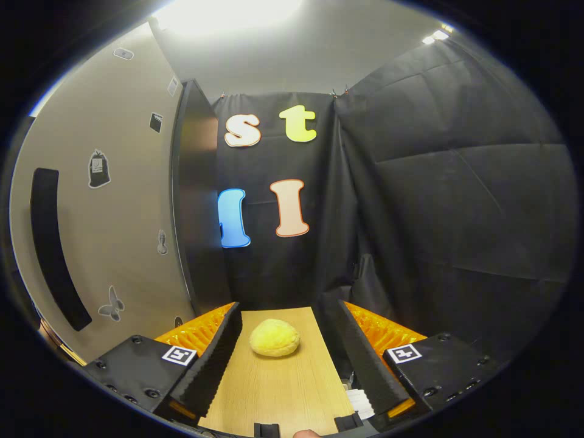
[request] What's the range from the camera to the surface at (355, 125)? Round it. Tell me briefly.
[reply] 76 cm.
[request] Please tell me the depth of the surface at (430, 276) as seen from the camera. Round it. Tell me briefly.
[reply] Roughly 46 cm.
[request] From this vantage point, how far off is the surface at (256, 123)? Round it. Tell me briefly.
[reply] 87 cm or so.
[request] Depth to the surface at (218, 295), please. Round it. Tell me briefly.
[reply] Somewhere near 51 cm.
